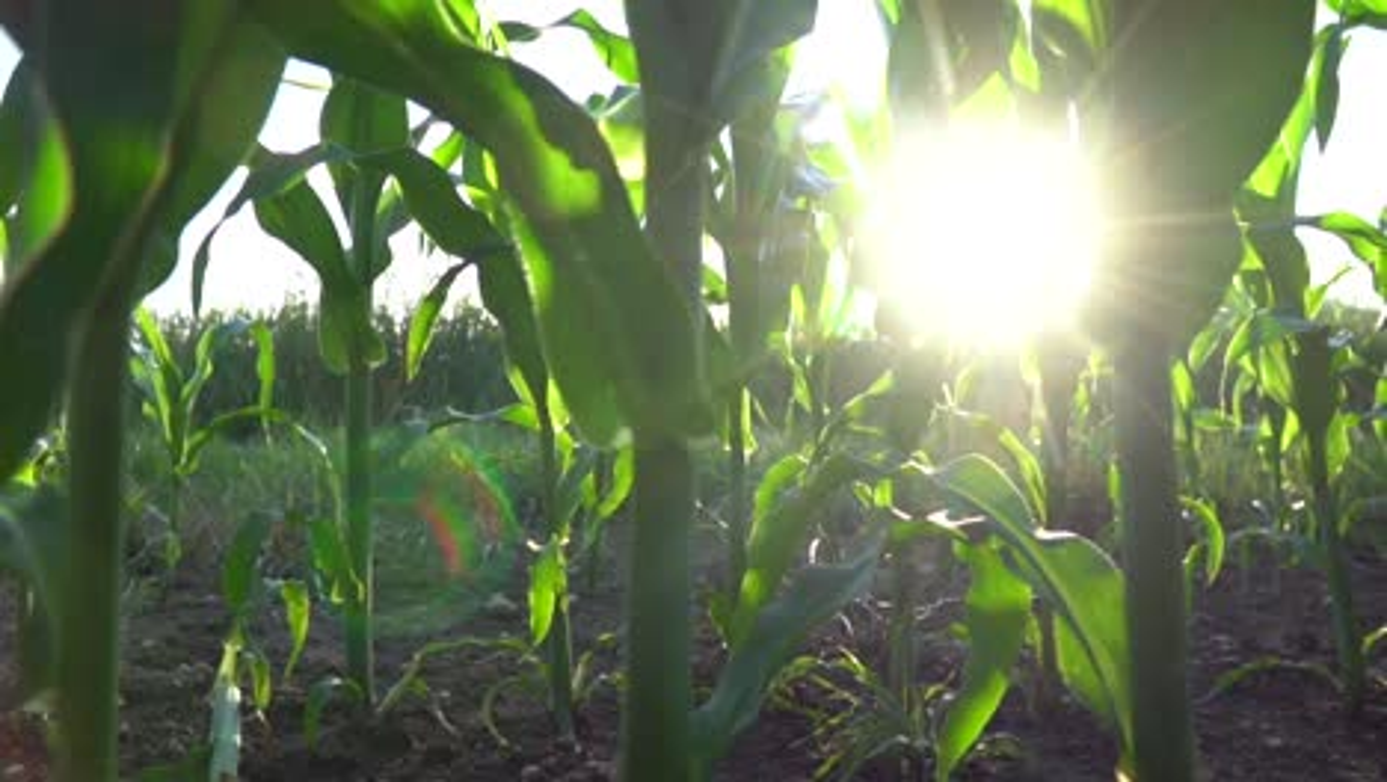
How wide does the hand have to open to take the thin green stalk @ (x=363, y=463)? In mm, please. approximately 22 mm
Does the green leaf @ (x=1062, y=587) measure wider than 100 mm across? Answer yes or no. no
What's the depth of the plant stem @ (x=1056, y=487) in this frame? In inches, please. approximately 103.9 in
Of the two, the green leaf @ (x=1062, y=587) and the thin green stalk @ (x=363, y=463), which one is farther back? the thin green stalk
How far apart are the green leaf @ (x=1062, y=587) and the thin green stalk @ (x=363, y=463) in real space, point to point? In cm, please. approximately 104.2 cm
